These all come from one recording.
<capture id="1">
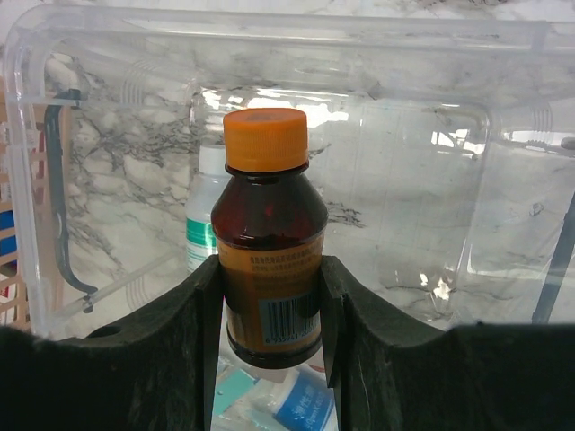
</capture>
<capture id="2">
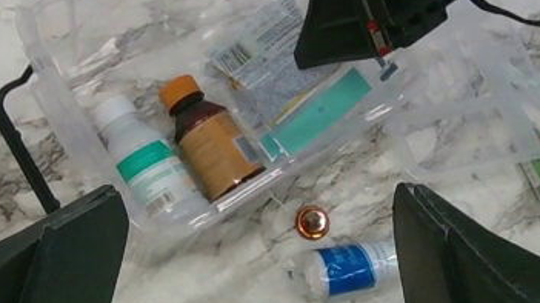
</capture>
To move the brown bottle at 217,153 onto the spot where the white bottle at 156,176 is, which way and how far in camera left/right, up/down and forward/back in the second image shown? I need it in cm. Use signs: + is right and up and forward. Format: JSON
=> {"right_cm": -3.8, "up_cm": -1.4, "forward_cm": -2.0}
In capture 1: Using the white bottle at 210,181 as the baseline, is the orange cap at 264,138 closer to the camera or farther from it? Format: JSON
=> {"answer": "closer"}
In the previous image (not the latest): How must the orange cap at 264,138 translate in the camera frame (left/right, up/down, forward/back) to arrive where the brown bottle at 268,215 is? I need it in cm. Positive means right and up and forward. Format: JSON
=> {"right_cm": 0.1, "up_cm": -2.3, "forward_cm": 0.7}
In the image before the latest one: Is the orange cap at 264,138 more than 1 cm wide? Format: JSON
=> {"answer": true}
